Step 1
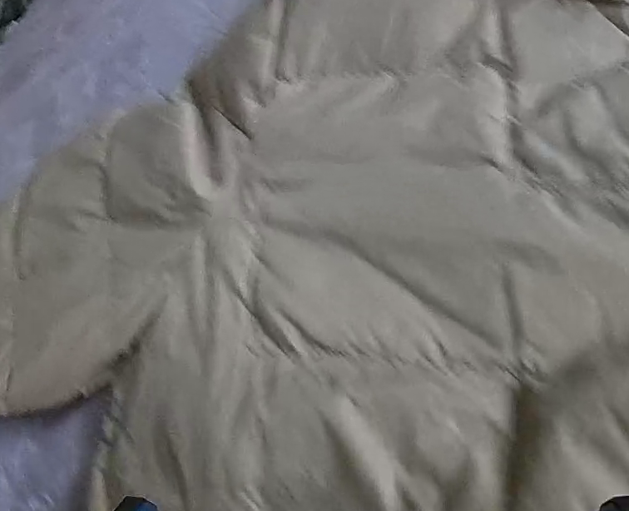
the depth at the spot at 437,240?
17.5cm.
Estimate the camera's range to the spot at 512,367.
14.9cm.
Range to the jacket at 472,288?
16.4cm.
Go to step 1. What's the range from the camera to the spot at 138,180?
24.7cm.
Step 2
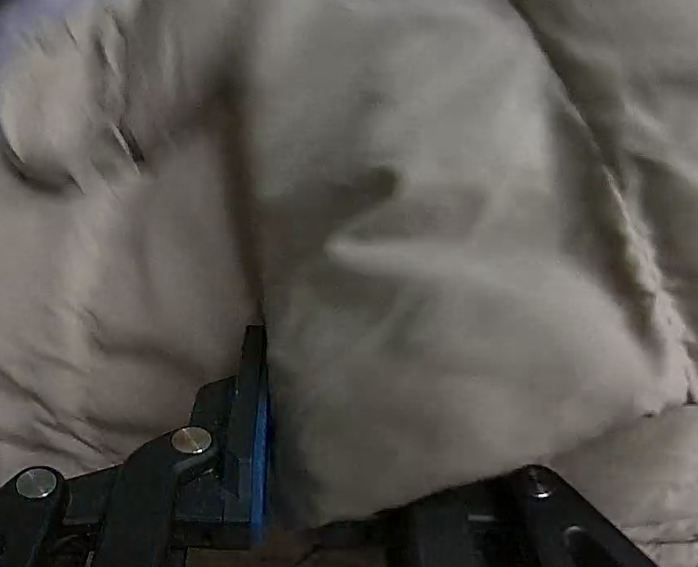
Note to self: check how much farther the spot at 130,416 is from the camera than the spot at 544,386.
6.8cm.
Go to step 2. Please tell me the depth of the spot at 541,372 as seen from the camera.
7.9cm.
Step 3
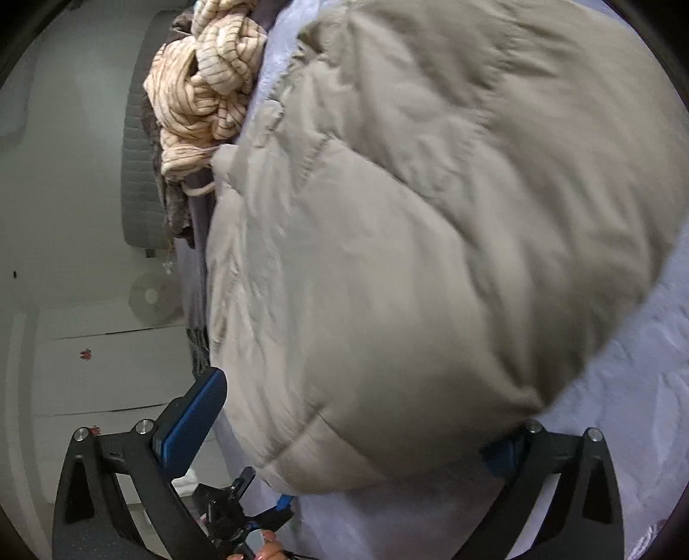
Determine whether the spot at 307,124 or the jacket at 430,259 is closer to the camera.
The jacket at 430,259.
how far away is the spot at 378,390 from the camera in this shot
7.7cm.
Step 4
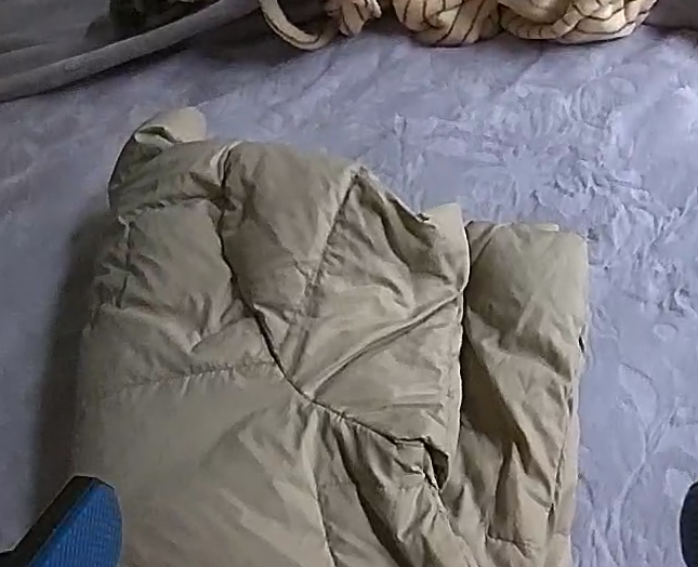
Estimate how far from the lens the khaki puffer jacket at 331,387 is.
32.6cm.
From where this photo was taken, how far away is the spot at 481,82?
60.3cm.
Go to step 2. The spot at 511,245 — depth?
8.8cm.
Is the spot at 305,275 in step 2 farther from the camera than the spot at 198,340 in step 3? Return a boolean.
False
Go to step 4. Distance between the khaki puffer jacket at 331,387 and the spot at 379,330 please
4.0cm.
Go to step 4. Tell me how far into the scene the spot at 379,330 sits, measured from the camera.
34.3cm.
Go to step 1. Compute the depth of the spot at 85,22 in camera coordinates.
40.8cm.
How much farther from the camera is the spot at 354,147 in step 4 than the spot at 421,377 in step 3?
50.9cm.
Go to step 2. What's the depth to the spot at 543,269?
8.6cm.
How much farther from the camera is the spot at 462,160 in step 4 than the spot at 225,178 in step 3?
30.8cm.
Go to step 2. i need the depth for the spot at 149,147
19.3cm.
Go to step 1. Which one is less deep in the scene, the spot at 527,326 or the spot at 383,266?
The spot at 527,326.
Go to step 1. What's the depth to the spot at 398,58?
20.7cm.
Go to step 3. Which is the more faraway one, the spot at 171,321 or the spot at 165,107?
The spot at 171,321.
